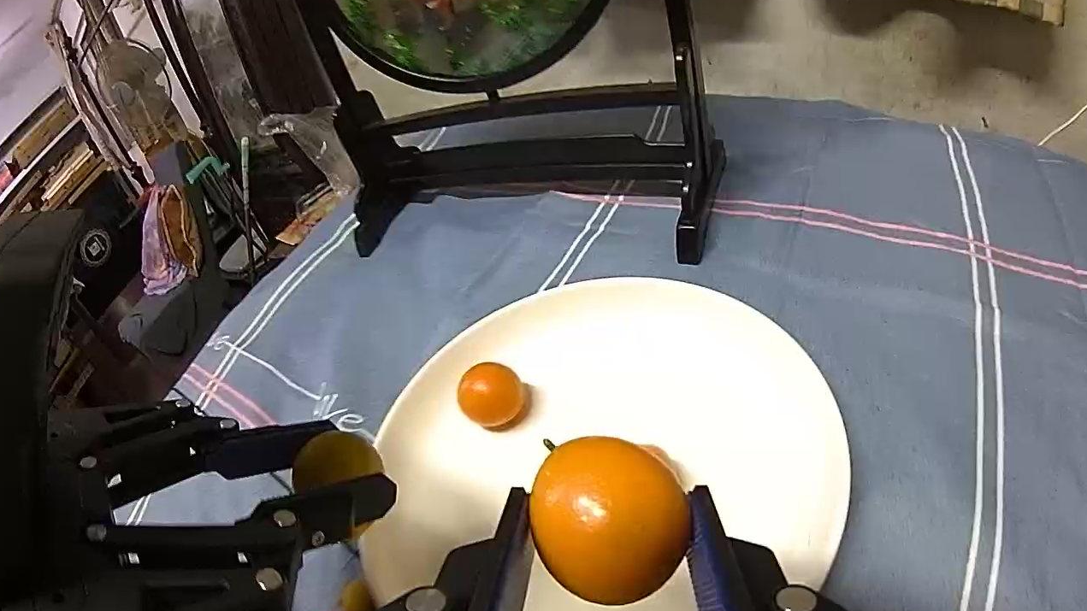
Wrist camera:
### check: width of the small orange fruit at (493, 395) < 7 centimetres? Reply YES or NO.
YES

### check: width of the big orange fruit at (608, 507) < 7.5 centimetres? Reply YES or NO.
YES

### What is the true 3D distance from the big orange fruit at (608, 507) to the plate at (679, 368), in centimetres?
Roughly 20.8 centimetres.

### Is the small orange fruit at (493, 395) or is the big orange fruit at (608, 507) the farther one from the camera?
That's the small orange fruit.

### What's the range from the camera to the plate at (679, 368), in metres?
Looks like 0.306 metres.

